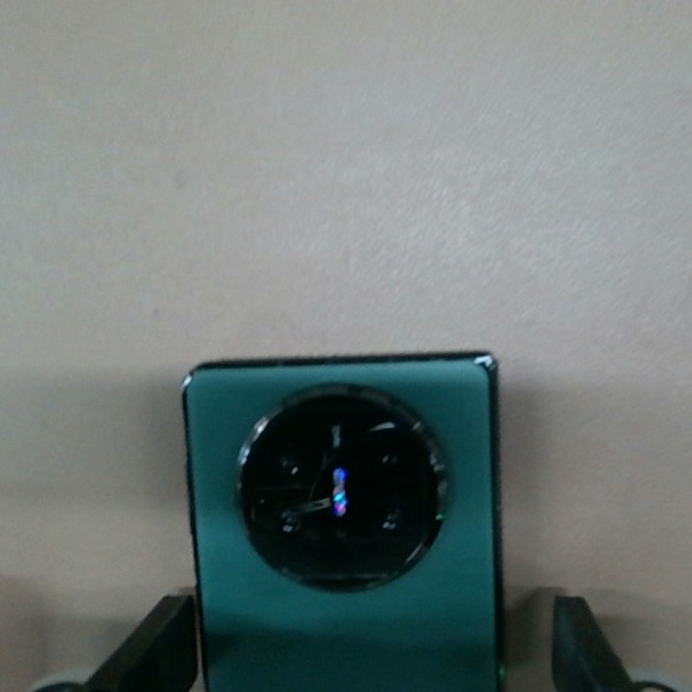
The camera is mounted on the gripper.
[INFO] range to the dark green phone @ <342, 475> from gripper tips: 0.05 m
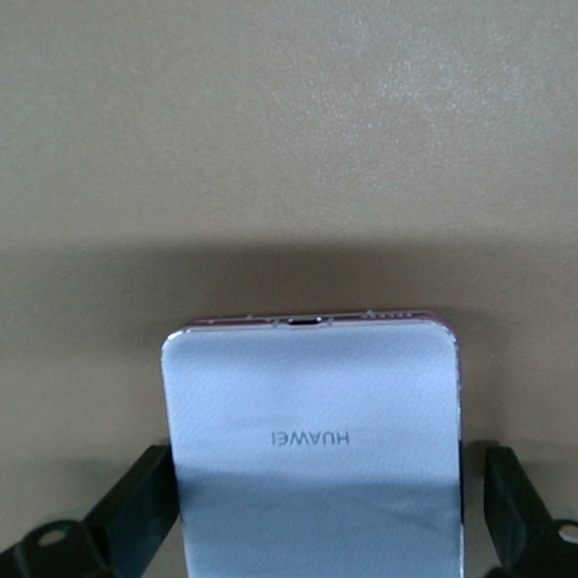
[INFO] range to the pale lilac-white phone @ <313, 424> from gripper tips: 0.04 m
